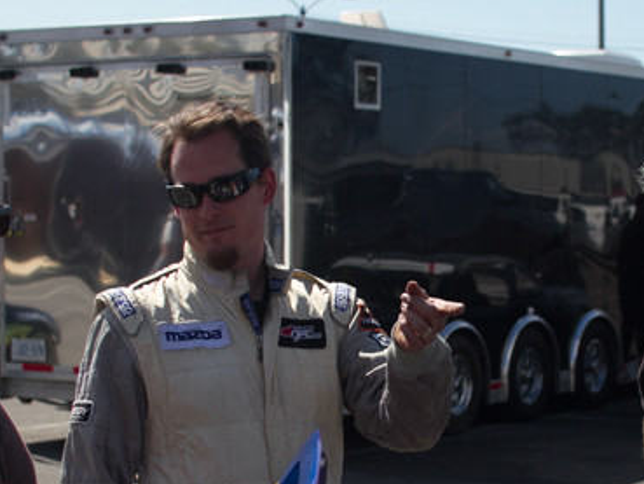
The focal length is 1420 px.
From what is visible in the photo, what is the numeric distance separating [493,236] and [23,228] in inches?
153

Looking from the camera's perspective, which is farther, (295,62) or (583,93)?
(583,93)

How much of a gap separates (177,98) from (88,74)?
0.85 meters

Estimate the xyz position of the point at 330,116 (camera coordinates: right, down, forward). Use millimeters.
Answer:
(70, -918, 10518)

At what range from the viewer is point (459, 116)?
1180 cm

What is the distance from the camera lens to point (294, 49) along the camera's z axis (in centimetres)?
1022

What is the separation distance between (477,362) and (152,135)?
3391 millimetres

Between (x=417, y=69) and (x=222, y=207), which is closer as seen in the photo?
(x=222, y=207)

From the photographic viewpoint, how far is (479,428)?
502 inches

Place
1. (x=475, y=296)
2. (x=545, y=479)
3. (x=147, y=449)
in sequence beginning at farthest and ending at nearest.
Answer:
1. (x=475, y=296)
2. (x=545, y=479)
3. (x=147, y=449)

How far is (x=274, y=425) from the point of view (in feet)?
9.58

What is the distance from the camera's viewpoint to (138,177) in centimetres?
1096

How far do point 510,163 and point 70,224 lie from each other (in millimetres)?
3779

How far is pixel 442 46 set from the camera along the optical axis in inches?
460

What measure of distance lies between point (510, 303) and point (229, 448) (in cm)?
977

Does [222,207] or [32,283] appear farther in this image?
[32,283]

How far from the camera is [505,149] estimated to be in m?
12.3

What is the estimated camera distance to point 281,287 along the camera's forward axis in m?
3.06

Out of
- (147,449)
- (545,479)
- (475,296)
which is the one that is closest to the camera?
(147,449)

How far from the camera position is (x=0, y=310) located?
11656mm

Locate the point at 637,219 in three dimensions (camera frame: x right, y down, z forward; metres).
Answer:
(3.16, -0.24, 14.02)

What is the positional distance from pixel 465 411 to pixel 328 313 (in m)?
9.08

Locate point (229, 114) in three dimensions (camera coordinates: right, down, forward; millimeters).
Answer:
(-191, -266, 3038)
